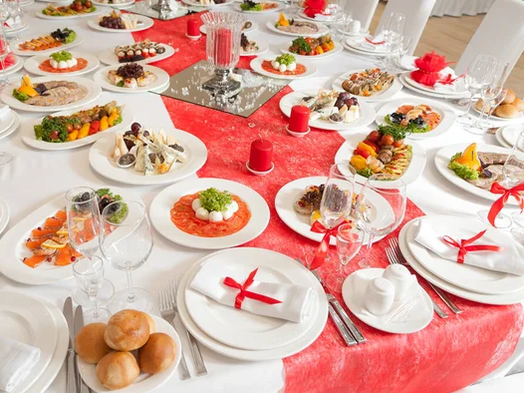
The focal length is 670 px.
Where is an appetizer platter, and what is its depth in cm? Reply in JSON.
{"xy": [42, 243], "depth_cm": 133.3}
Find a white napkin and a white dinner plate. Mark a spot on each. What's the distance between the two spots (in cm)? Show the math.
White napkin: pixel (278, 291), depth ≈ 121.4 cm
White dinner plate: pixel (251, 353), depth ≈ 112.9 cm
Offset in the image plane ≈ 10.7 cm
Depth offset = 121.4 - 112.9 = 8.5 cm
Distance = √(offset in the image plane² + depth offset²) = √(10.7² + 8.5²) = 13.7 cm
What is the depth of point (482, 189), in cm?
158.1
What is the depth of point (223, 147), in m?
1.77
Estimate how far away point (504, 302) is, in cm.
124.1
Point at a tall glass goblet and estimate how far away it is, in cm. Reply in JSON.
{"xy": [128, 249], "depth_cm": 119.5}
